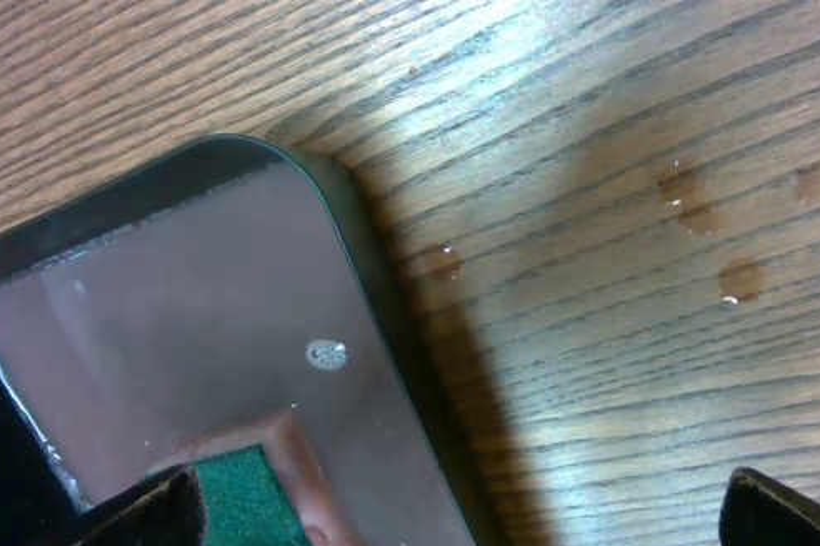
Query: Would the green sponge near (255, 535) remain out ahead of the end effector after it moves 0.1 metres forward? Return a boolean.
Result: false
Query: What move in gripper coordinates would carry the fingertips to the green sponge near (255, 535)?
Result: Shift 79 millimetres to the left, 97 millimetres down and 77 millimetres forward.
